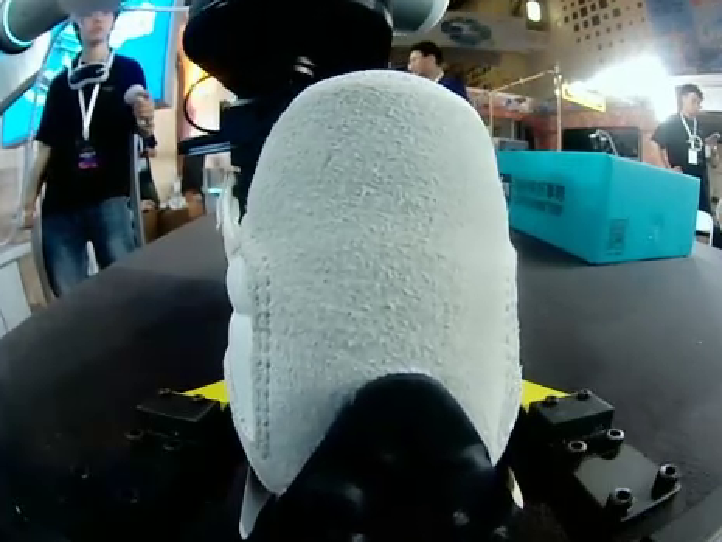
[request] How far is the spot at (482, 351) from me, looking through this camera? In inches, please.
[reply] Roughly 2.5 inches from the viewpoint.
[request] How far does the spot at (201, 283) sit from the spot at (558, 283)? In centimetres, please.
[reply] 36.4 centimetres
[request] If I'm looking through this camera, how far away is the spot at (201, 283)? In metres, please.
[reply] 0.307 metres.
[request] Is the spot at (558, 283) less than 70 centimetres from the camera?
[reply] Yes
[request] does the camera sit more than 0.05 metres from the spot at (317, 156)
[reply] Yes
